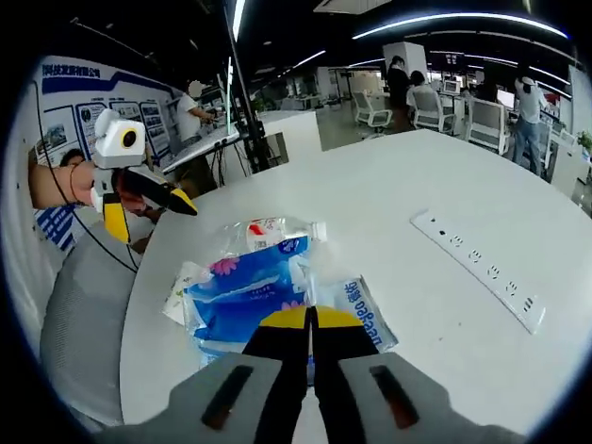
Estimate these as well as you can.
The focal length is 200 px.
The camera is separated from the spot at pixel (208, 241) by 0.39 m.
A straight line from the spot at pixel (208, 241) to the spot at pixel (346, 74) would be 5.80 m long.
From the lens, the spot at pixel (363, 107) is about 2.65 m away.
